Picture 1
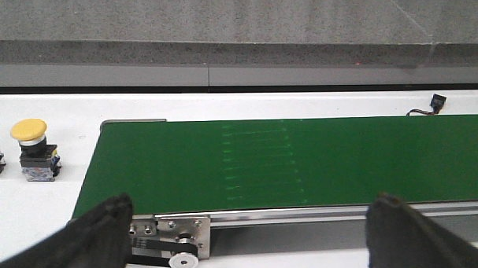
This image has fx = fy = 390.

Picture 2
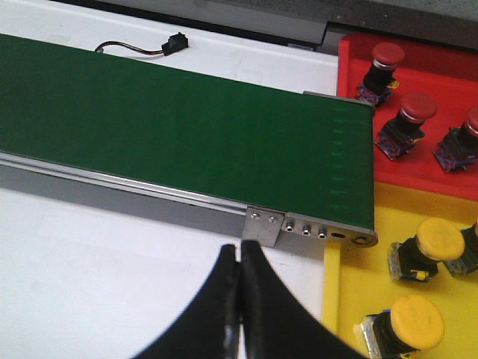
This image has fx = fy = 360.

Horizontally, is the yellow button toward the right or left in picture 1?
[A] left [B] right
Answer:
[A] left
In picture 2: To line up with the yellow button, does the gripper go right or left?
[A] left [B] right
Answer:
[B] right
